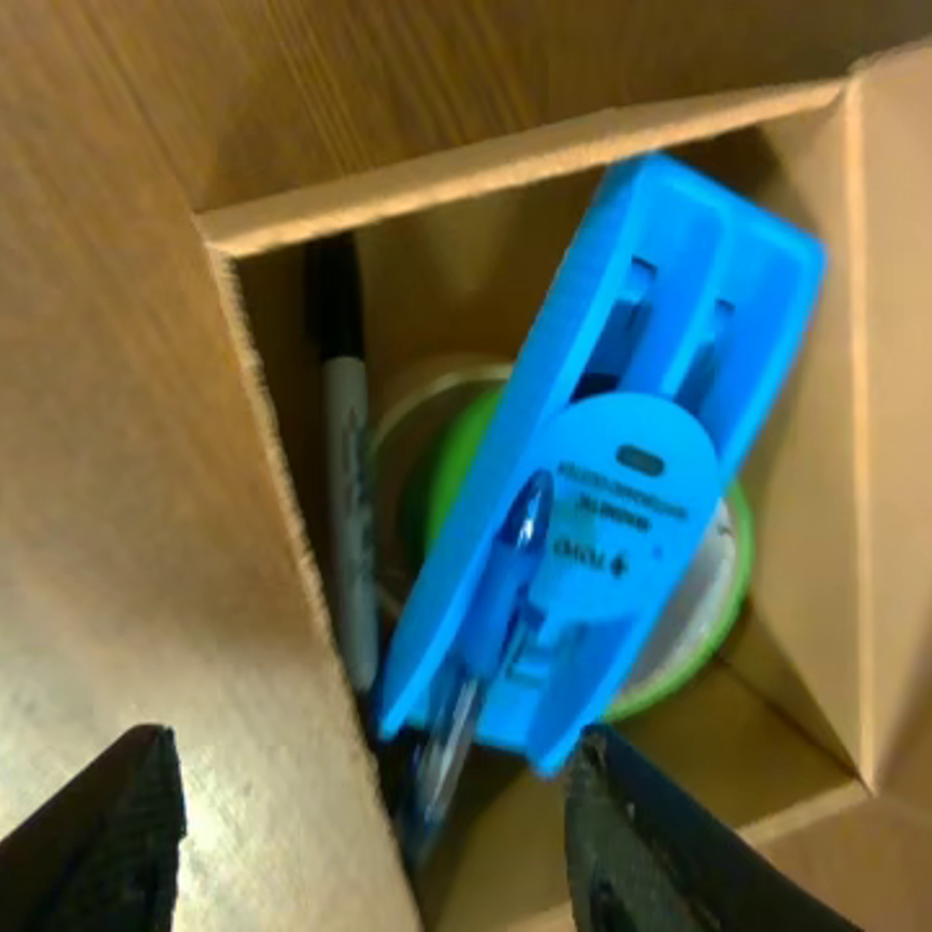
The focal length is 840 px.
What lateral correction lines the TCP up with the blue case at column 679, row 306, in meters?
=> right: 0.063 metres
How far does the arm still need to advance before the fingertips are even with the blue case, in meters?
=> 0.106 metres
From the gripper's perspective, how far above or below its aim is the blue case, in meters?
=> up: 0.024 metres
